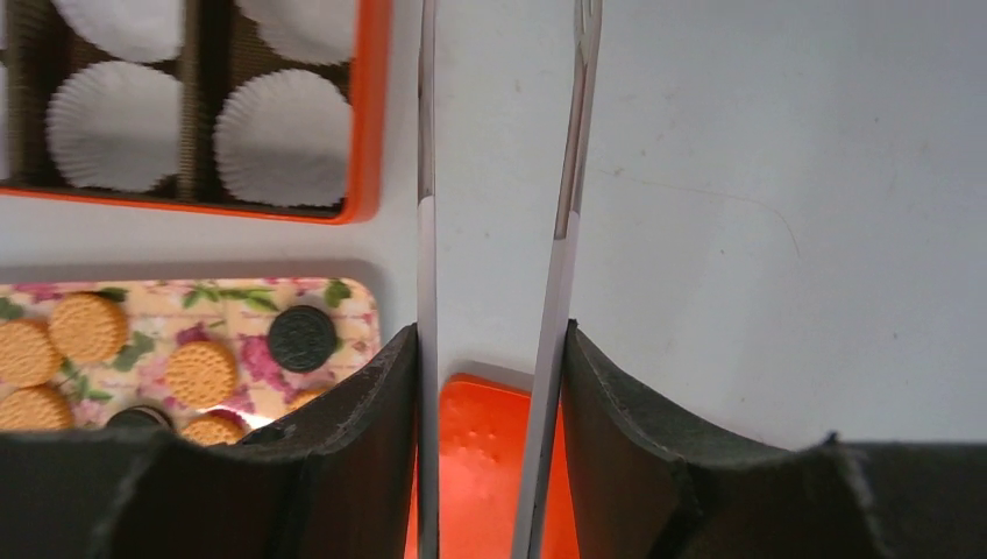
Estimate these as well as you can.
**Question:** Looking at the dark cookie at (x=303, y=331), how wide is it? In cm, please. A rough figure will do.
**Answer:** The breadth of the dark cookie at (x=303, y=331) is about 5 centimetres.

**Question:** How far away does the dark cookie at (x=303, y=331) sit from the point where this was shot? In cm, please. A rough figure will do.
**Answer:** In this image, the depth of the dark cookie at (x=303, y=331) is roughly 34 centimetres.

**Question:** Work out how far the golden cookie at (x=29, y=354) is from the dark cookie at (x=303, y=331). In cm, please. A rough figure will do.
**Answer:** Going straight from the golden cookie at (x=29, y=354) to the dark cookie at (x=303, y=331) covers 20 centimetres.

